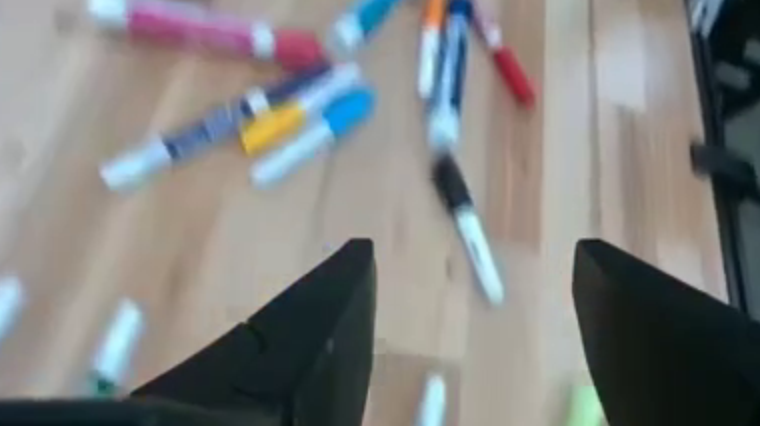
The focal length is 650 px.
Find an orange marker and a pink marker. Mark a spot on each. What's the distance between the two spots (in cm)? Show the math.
Orange marker: at (433, 17), depth ≈ 42.1 cm
Pink marker: at (159, 21), depth ≈ 33.9 cm
Offset across the image ≈ 14.7 cm
Depth offset = 42.1 − 33.9 = 8.2 cm
Straight-line distance = √(offset across the image² + depth offset²) = √(14.7² + 8.2²) = 16.8 cm
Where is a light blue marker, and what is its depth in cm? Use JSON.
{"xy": [359, 23], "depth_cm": 38.7}
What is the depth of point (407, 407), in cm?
30.2
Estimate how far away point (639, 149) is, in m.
0.452
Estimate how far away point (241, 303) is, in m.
0.295
